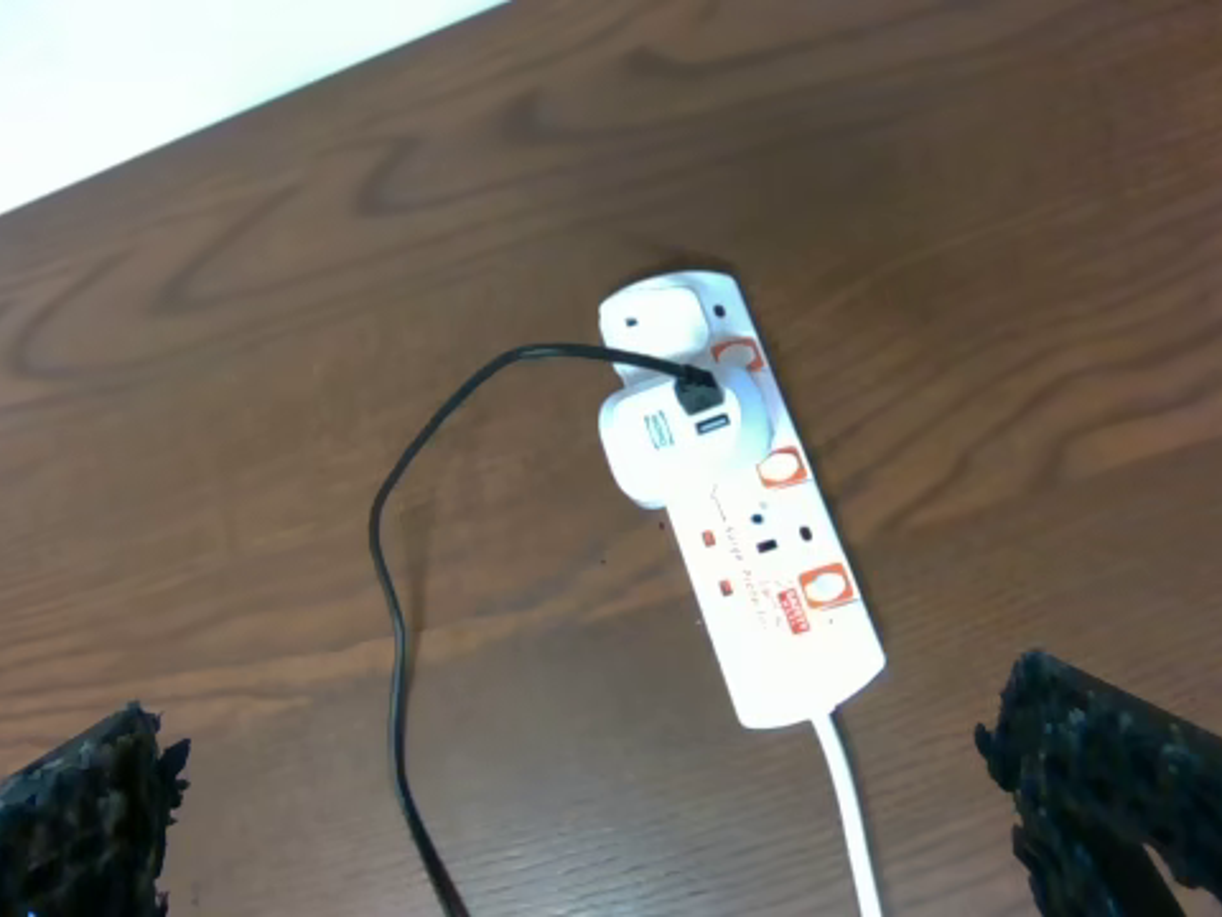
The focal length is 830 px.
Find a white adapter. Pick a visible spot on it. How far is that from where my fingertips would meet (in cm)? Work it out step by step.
Where the fingertips would meet: pixel (548, 758), depth ≈ 9.5 cm
White adapter: pixel (706, 462), depth ≈ 33.6 cm
Forward = object depth − fingertip depth = 33.6 − 9.5 = 24.1 cm
Right of the fingertips ≈ 6.4 cm
Down from the fingertips ≈ -3.2 cm
Distance = √(forward² + right² + down²) = √(24.1² + 6.4² + (-3.2)²) = 25.1 cm
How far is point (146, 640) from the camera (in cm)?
43.5
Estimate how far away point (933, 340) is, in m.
0.380
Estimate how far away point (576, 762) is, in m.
0.373
